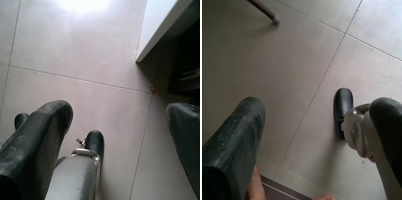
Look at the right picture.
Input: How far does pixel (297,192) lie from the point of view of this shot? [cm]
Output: 71.4 centimetres
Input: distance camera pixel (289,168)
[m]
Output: 0.725 metres
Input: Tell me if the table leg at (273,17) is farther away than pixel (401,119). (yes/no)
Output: yes
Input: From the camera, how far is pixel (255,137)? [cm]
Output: 7.9 centimetres
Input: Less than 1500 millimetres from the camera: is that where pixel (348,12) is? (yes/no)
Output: yes
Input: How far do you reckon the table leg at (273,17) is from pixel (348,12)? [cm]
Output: 29.0 centimetres
